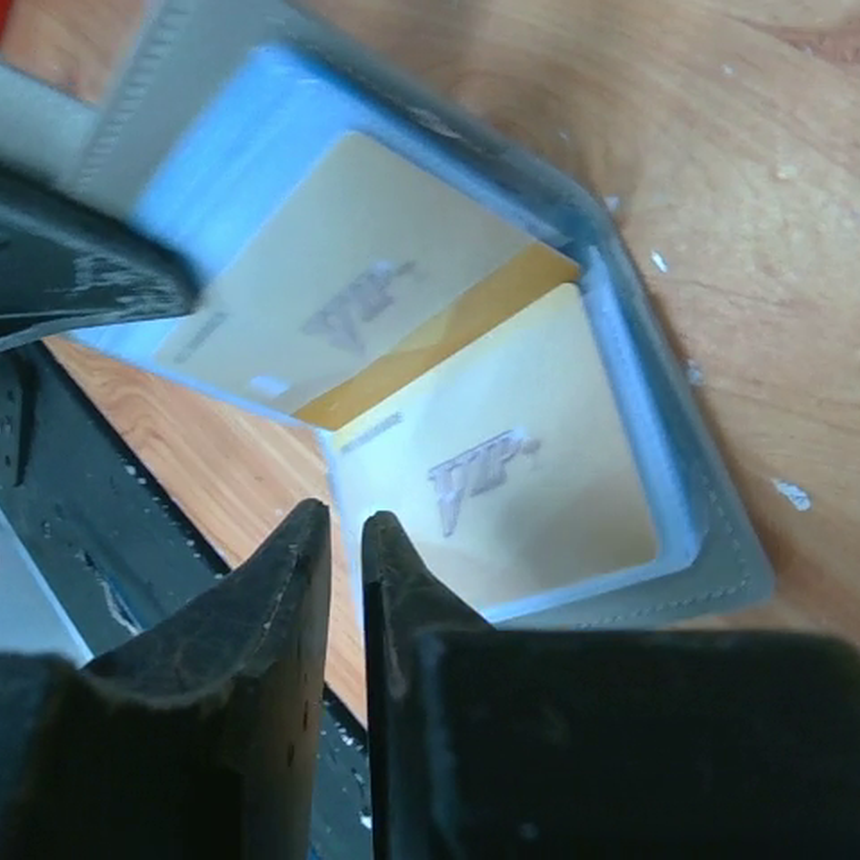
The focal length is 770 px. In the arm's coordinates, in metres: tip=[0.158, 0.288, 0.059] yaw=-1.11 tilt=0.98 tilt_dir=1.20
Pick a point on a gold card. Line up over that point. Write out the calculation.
Gold card: at (491, 452)
Spot straight below the gripper: (450, 484)
Offset right in the picture ≈ 0.011 m
Offset up in the picture ≈ 0.009 m
Picture right, in the arm's axes = (cos(yaw), sin(yaw)) = (cos(-1.11), sin(-1.11)) = (0.445, -0.896)
Picture up, in the arm's axes = (-sin(yaw), cos(yaw)) = (0.896, 0.445)
Move = offset right * picture right + offset up * picture up = 0.011 * (0.445, -0.896) + 0.009 * (0.896, 0.445) = (0.013, -0.006) m
Goal = tip + move = (0.158, 0.288) + (0.013, -0.006) = (0.171, 0.282) m
Length of the move = sqrt(0.013^2 + (-0.006)^2) = 0.014 m
Already lined up (within 0.02 m)? 0.014 < 0.02, so yes
